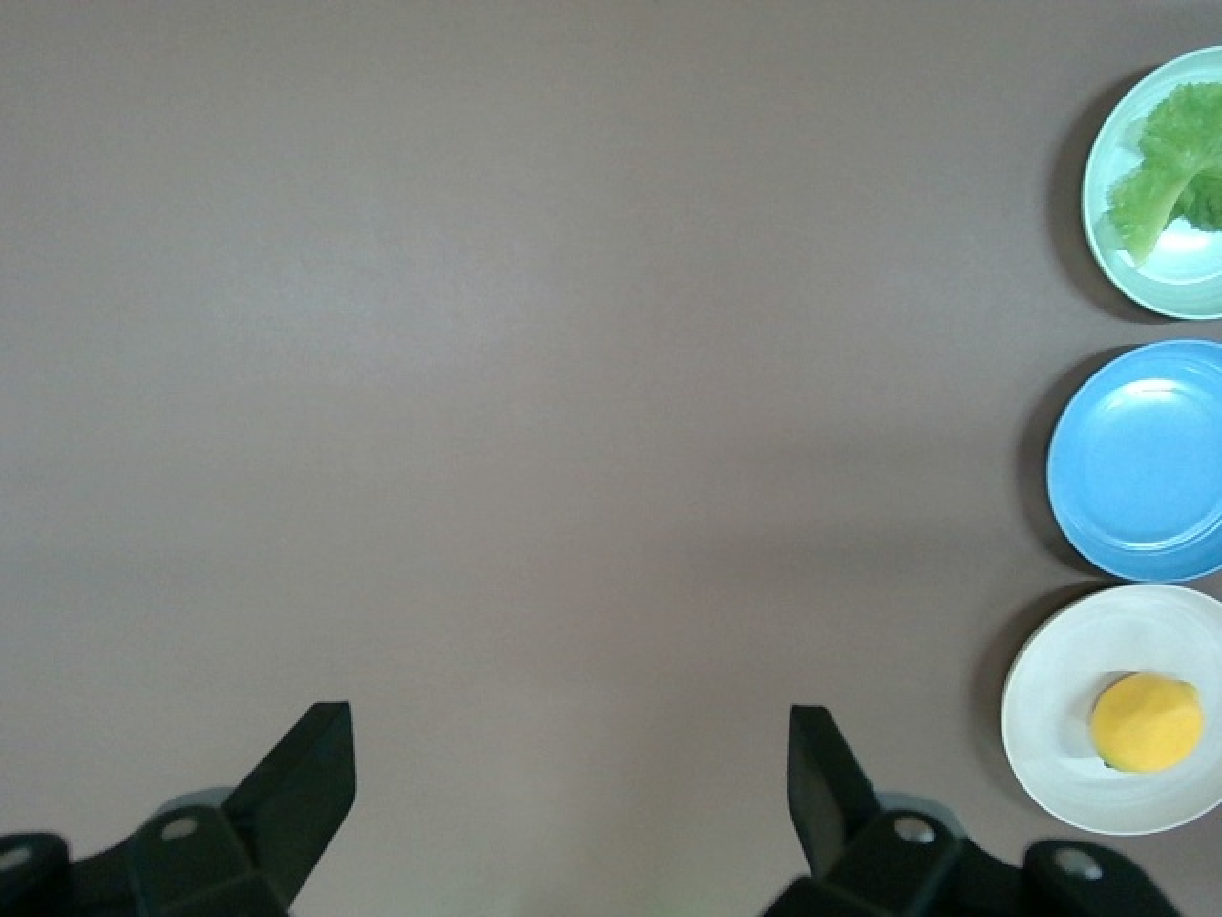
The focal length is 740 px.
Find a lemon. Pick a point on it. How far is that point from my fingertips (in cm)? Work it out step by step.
Where the fingertips would meet: at (570, 746), depth ~ 16.4 cm
Lemon: at (1148, 723), depth ~ 59.5 cm
Ahead = object depth - fingertip depth = 59.5 - 16.4 = 43.1 cm
Right of the fingertips ~ 44.2 cm
Down from the fingertips ~ 14.6 cm
Total distance = sqrt(ahead**2 + right**2 + down**2) = sqrt(43.1**2 + 44.2**2 + 14.6**2) = 63.4 cm
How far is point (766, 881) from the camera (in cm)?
67.0
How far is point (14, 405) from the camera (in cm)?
61.4
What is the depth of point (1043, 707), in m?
0.634
